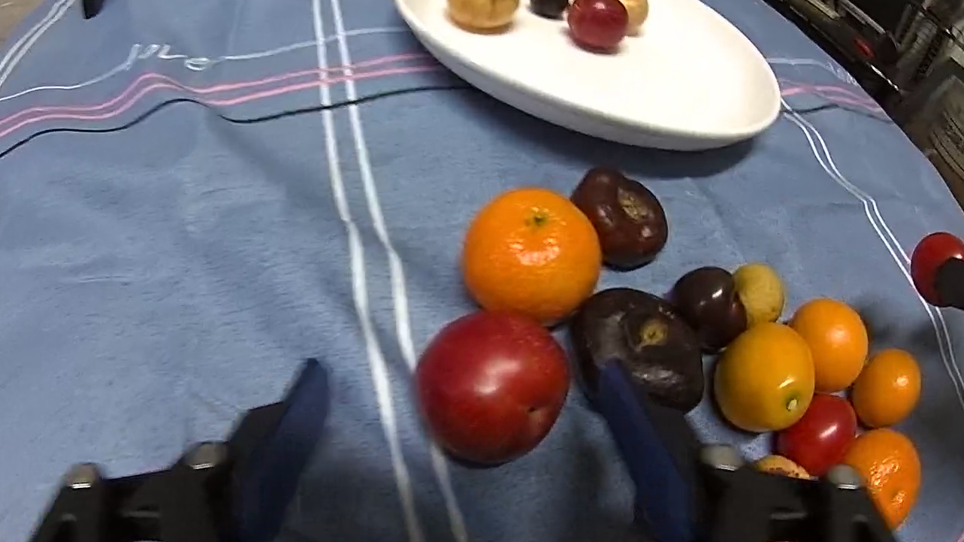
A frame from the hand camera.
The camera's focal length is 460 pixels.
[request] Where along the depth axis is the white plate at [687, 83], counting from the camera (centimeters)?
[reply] 26.7cm.
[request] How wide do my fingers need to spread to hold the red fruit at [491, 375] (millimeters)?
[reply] 40mm.
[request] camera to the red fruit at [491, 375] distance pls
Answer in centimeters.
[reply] 11.0cm.
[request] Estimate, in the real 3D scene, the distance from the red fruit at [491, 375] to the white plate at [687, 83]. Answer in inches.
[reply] 10.0in.
